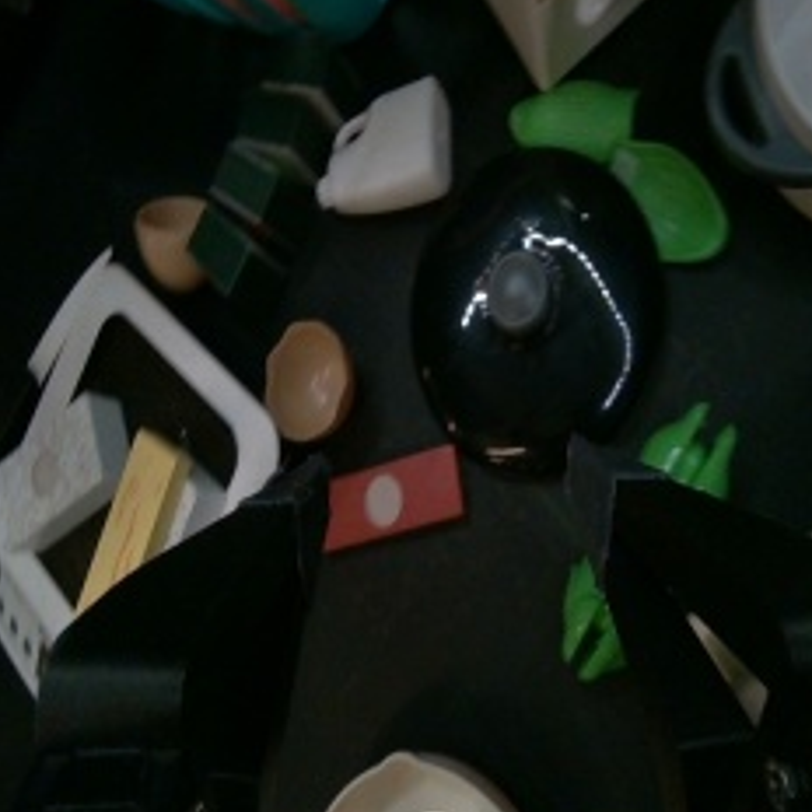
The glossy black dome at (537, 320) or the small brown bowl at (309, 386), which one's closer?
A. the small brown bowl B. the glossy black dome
B
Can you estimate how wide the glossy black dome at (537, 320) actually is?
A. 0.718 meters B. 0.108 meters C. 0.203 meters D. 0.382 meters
B
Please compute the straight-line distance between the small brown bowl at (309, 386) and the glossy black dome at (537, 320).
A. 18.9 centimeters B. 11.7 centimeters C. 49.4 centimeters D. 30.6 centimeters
B
